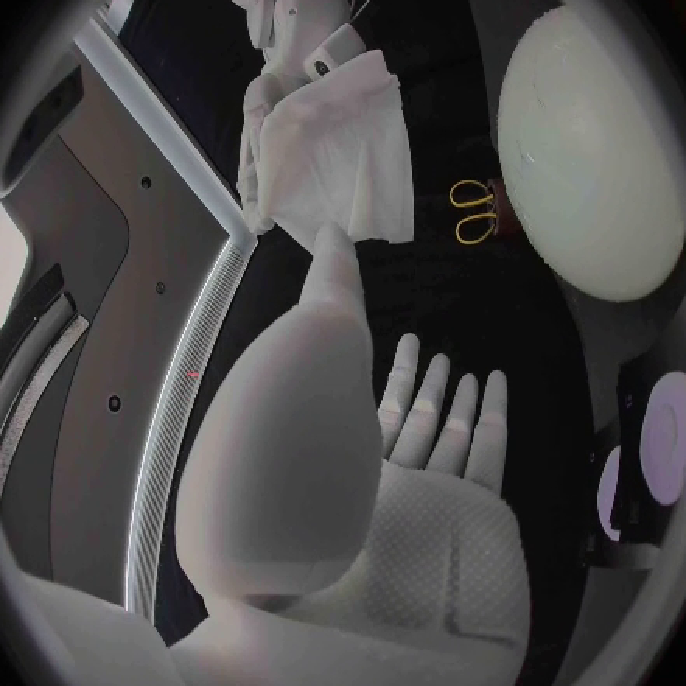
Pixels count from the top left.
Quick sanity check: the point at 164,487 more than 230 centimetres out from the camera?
no
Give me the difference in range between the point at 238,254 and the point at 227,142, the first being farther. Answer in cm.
45.6 centimetres
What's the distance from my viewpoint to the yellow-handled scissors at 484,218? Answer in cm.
34.0 centimetres
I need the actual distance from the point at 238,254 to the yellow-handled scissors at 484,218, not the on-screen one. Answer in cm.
159.7 centimetres
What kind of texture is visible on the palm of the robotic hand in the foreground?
The palm has a regular pattern of small raised dots.
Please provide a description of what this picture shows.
A pale robotic hand extends over a dark surface, with another robotic hand near a white sheet, a pair of yellow loops, and a large smooth white rounded object nearby.
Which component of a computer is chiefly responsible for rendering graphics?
The graphics processing unit
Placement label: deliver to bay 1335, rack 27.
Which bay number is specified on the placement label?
The specified bay is number 1335.
